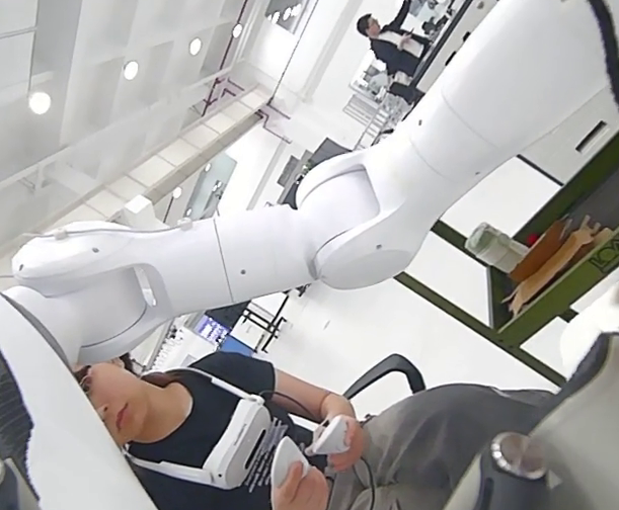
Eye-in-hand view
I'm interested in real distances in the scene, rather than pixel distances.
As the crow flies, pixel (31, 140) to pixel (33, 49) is 0.9 m.
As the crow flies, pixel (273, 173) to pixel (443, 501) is 6.0 m.
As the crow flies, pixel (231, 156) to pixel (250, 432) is 6.1 m.
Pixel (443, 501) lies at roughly 0.6 m from the camera.
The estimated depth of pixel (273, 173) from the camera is 6.4 m.
